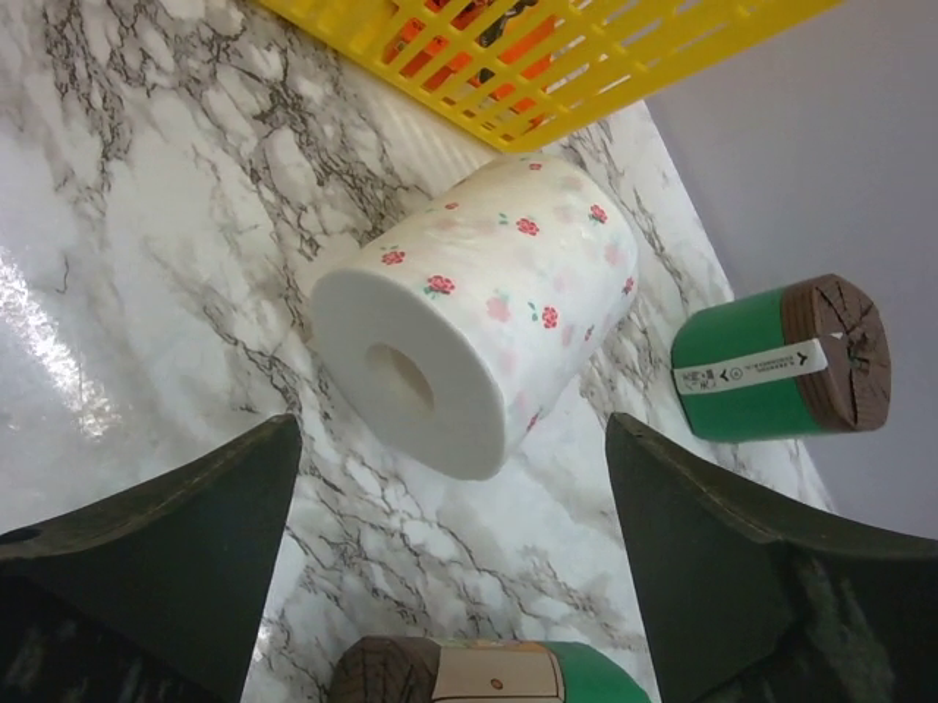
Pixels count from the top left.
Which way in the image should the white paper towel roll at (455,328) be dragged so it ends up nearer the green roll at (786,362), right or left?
Right
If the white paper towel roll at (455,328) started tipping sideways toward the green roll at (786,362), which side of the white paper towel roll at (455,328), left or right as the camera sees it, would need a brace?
Right
